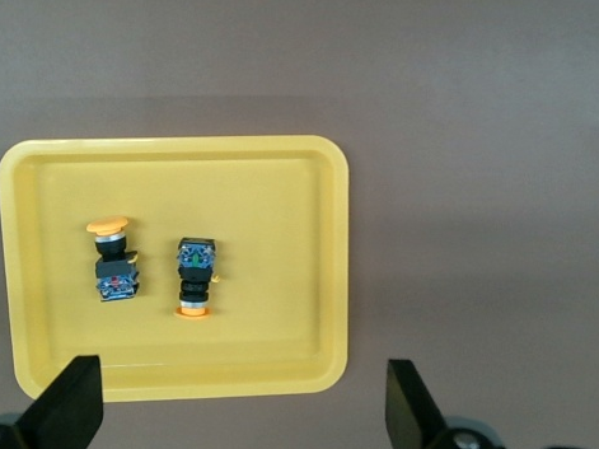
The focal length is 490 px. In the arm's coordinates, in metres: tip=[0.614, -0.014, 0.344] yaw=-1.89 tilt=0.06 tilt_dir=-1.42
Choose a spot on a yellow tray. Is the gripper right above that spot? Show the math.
Yellow tray: pixel (268, 196)
Going straight down, the gripper lands at: (250, 221)
Error right in the picture: about 0.019 m
Error up in the picture: about 0.025 m
Picture right, in the arm's axes = (cos(yaw), sin(yaw)) = (cos(-1.89), sin(-1.89)) = (-0.314, -0.949)
Picture up, in the arm's axes = (-sin(yaw), cos(yaw)) = (0.949, -0.314)
Move = error right * picture right + error up * picture up = 0.019 * (-0.314, -0.949) + 0.025 * (0.949, -0.314) = (0.018, -0.026) m
New position = tip + move = (0.614, -0.014) + (0.018, -0.026) = (0.632, -0.040) m
Distance to move = sqrt(0.018^2 + (-0.026)^2) = 0.032 m
Lined up (within 0.02 m)? 0.032 >= 0.02, so no
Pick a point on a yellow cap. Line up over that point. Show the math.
Yellow cap: pixel (110, 225)
Going straight down, the gripper lands at: (250, 221)
Error right in the picture: about -0.132 m
Error up in the picture: about 0.003 m
Picture right, in the arm's axes = (cos(yaw), sin(yaw)) = (cos(-1.89), sin(-1.89)) = (-0.314, -0.949)
Picture up, in the arm's axes = (-sin(yaw), cos(yaw)) = (0.949, -0.314)
Move = error right * picture right + error up * picture up = -0.132 * (-0.314, -0.949) + 0.003 * (0.949, -0.314) = (0.044, 0.124) m
New position = tip + move = (0.614, -0.014) + (0.044, 0.124) = (0.658, 0.110) m
Distance to move = sqrt(0.044^2 + 0.124^2) = 0.132 m
Lined up before the move (within 0.02 m)? 0.132 >= 0.02, so no
